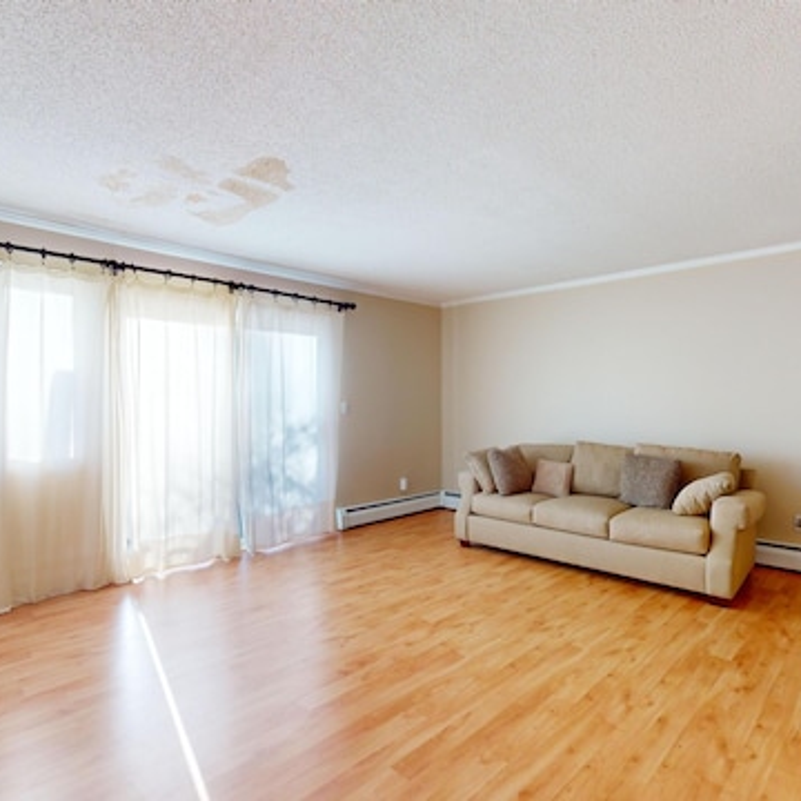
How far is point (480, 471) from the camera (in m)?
4.777
